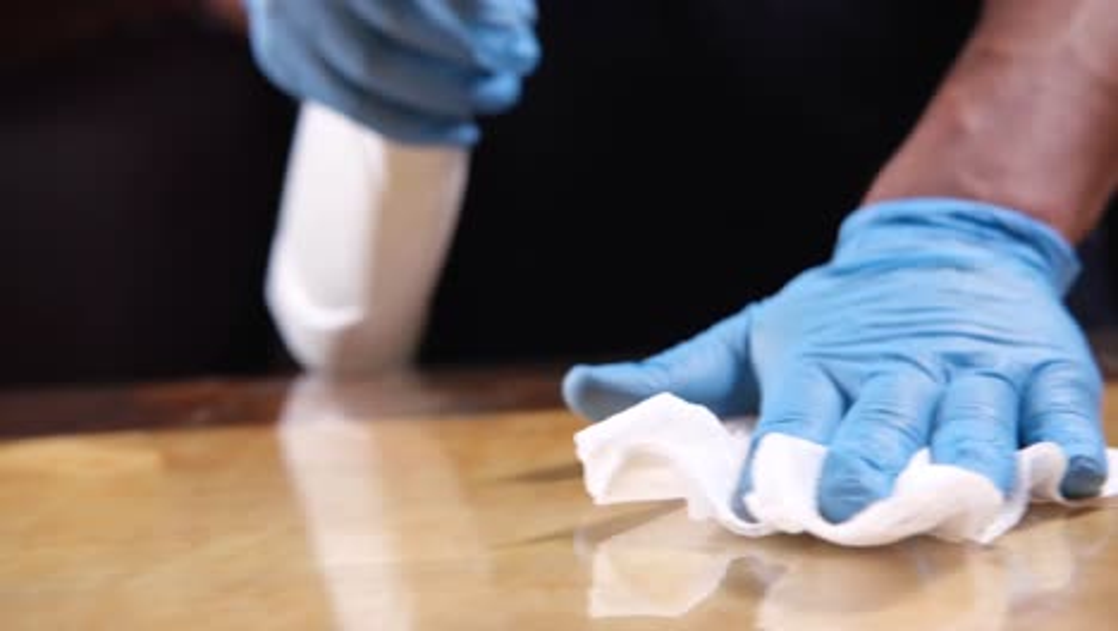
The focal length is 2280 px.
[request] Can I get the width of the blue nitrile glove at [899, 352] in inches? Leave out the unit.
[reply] 3.5
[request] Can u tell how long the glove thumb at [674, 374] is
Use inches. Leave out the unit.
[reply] 2.4
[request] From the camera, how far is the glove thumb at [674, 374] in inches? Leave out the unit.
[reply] 28.9
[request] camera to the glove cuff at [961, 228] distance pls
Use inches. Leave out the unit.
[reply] 29.5
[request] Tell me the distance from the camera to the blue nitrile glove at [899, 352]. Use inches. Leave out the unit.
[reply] 27.3
